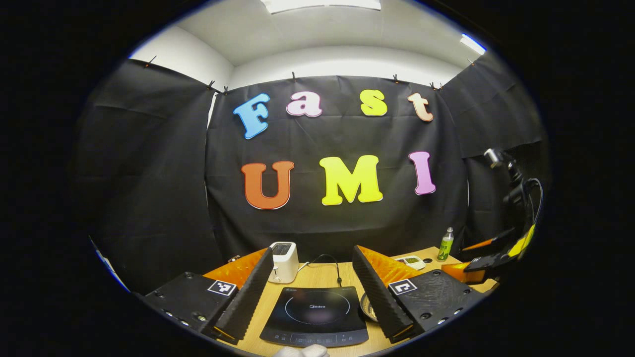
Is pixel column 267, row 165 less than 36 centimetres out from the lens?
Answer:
no
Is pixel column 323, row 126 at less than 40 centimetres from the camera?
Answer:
no
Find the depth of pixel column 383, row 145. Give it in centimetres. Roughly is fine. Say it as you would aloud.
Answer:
eighty-four centimetres
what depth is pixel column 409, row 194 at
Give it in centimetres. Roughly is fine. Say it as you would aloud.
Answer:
eighty centimetres
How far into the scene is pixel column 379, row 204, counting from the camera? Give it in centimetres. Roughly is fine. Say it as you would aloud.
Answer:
eighty-two centimetres
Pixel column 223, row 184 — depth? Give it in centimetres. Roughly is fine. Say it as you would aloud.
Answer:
eighty-two centimetres
